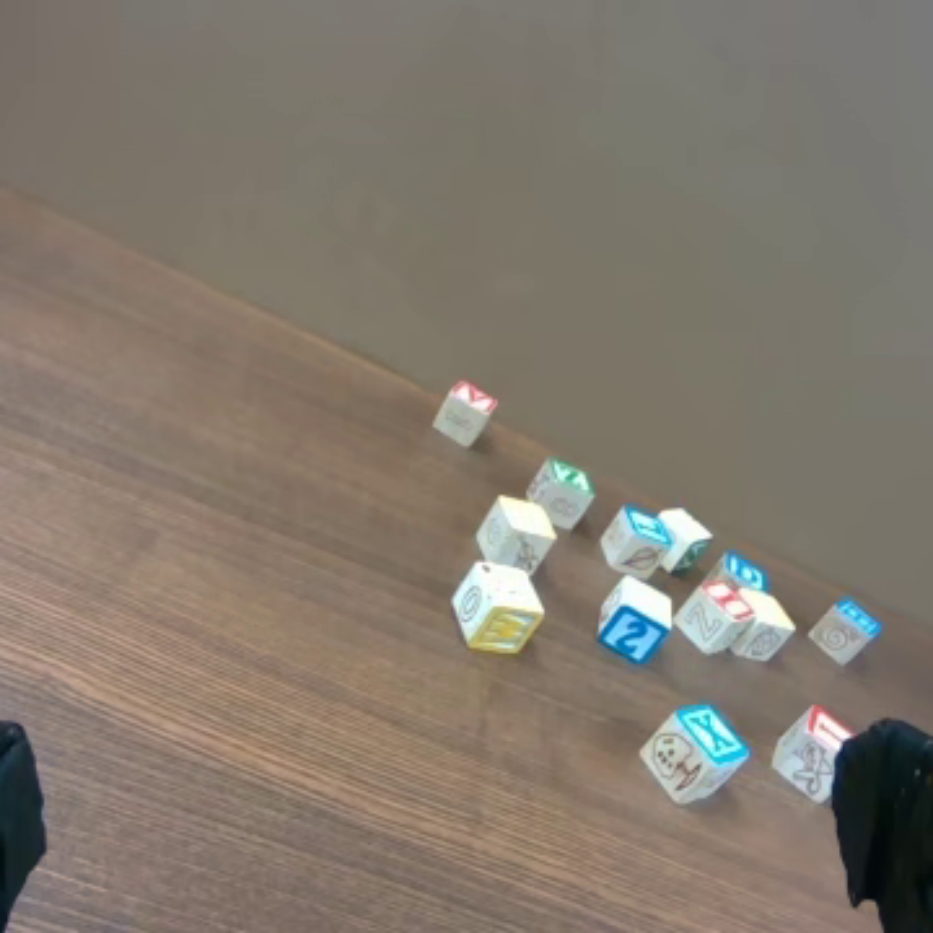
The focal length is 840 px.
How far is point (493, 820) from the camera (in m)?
0.322
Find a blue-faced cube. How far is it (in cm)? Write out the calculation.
Location: (695, 750)
Edge pixels: (661, 784), (725, 720)
Size in pixels = √((725 - 661)² + (784 - 720)²) = 91 px
Real size ≈ 4.2 cm
Distance = focal length · real size / size in pixels = 840 · 4.2 / 91 = 38.8 cm
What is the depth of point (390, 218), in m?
0.582
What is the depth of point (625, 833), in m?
0.348
